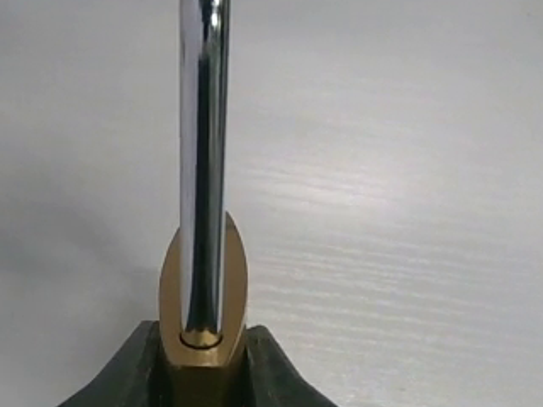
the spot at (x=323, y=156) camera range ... 206 millimetres.
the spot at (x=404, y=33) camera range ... 235 millimetres.
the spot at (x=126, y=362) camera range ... 116 millimetres.
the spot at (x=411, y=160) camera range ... 211 millimetres.
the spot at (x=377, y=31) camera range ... 233 millimetres.
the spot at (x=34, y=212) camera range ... 180 millimetres.
